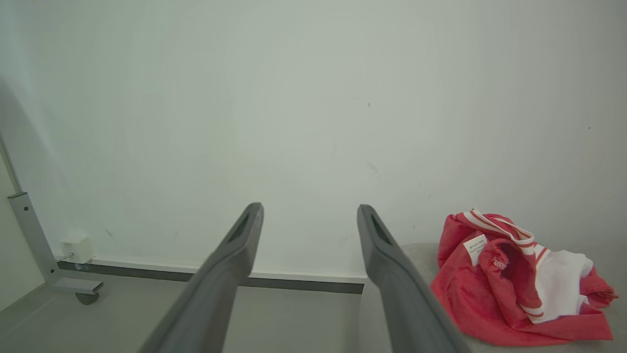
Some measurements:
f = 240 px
What's the spatial distance between the spot at (470, 126) and the small white sewn-in tag at (474, 242)? (Unit: cm)
Somewhere around 44.5 centimeters.
Report the depth value at the small white sewn-in tag at (474, 242). (Unit: cm)
Maybe 26.8 centimeters.
Distance from the spot at (494, 80) to the spot at (140, 66)? (Unit: cm)
Somewhere around 89.8 centimeters.
Camera-to-spot at (193, 41) range? (Unit: cm)
Close to 59.0 centimeters.
Based on this photo, what's the distance between the spot at (193, 41) and the spot at (368, 183)? (Unit: cm)
Somewhere around 58.1 centimeters.
Compute the depth of the spot at (314, 29) in camera coordinates. (Unit: cm)
The spot at (314, 29) sits about 55.3 centimeters away.
Depth-wise, the spot at (499, 236) or the spot at (140, 66): which comes first?
I'd say the spot at (499, 236).
